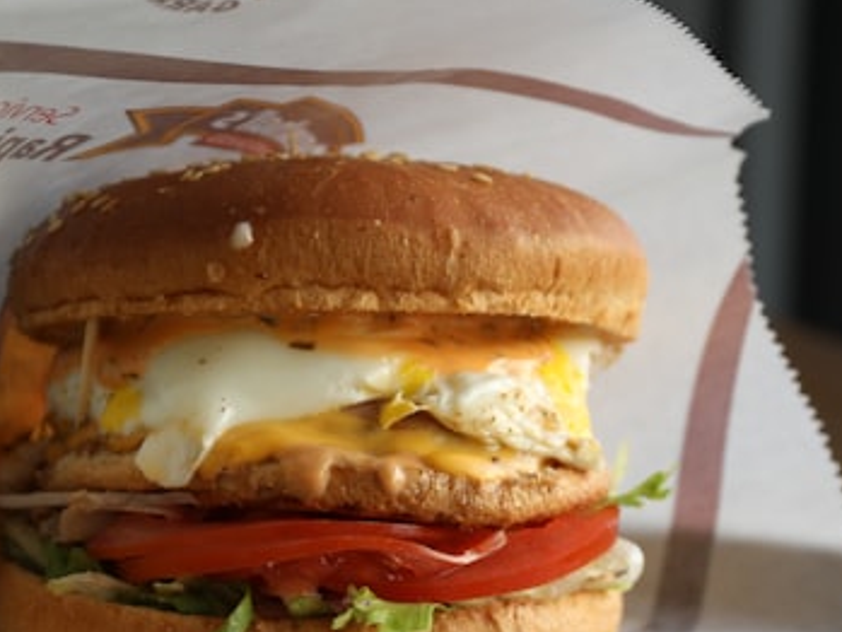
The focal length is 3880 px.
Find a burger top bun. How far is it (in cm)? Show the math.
Position in the image: (331, 247)
Edges: (18, 252), (640, 247)
Apparent span = sqrt((640 - 18)^2 + (252 - 247)^2) = 622 px
Real span: about 9.5 cm
Distance = focal length * real span / apparent span = 3880 * 9.5 / 622 = 59.3 cm
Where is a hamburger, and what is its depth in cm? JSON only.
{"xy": [314, 440], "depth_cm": 59.6}
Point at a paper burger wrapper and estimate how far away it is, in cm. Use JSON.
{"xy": [471, 75], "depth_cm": 62.3}
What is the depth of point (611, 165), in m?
0.65
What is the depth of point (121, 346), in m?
0.61
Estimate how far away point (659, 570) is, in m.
0.67
